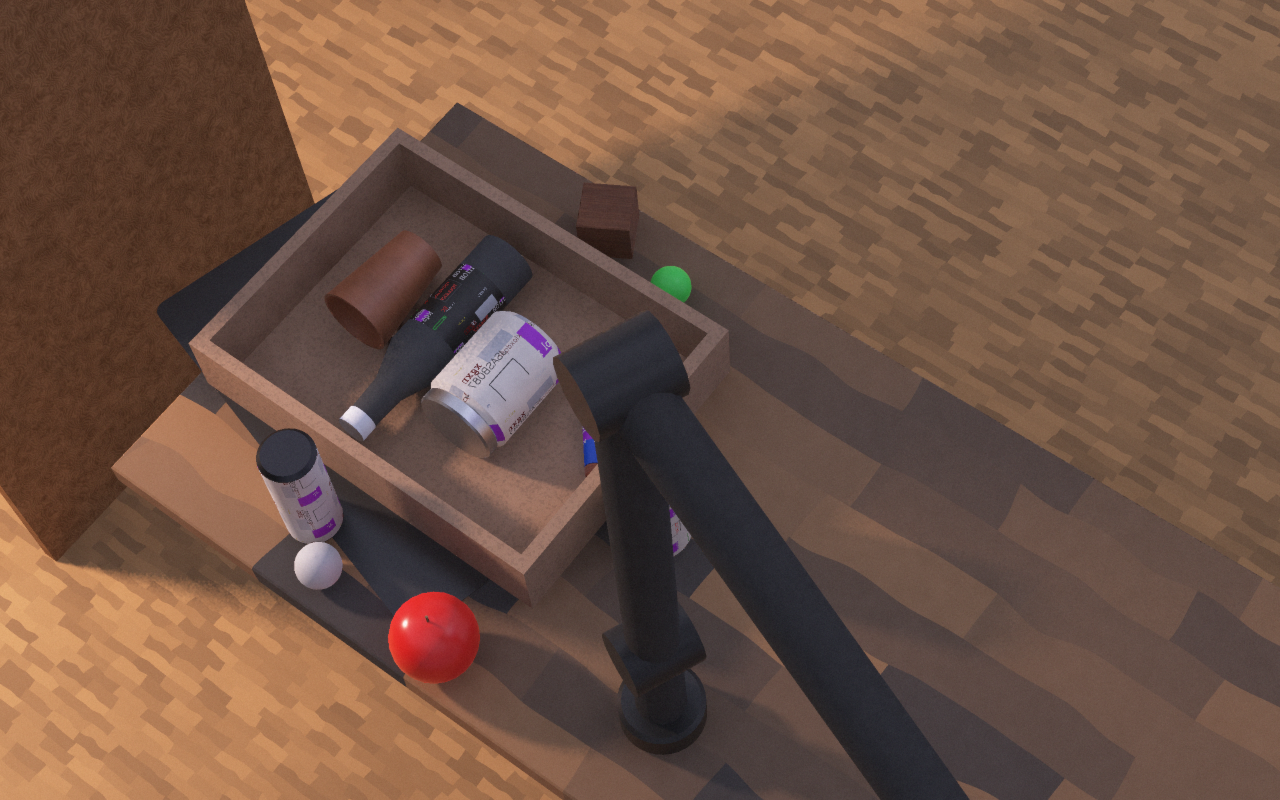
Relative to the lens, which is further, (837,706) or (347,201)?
(347,201)

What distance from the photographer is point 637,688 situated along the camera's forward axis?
162.3cm

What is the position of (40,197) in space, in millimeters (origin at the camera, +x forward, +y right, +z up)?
(2175, -634, 214)

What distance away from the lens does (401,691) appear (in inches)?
97.06

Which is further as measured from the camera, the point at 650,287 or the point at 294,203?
the point at 294,203

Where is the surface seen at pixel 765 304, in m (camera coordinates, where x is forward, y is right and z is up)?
(1.979, 0.121, 0.092)

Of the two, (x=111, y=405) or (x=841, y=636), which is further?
(x=111, y=405)

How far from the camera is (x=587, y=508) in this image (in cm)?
181.8

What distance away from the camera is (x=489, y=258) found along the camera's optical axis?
1946mm

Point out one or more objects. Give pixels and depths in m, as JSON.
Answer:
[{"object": "bottle", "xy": [440, 330], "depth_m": 1.914}, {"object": "cup", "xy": [384, 289], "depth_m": 1.929}]

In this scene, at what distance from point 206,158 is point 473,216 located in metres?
0.511

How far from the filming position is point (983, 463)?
1.883 m

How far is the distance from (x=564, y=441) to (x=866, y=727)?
72.7 centimetres

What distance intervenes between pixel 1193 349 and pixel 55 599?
1468 mm

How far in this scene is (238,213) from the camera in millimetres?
2506

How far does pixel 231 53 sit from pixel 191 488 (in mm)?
626

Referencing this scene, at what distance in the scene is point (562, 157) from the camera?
9.290 feet

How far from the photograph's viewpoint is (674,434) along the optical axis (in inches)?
48.54
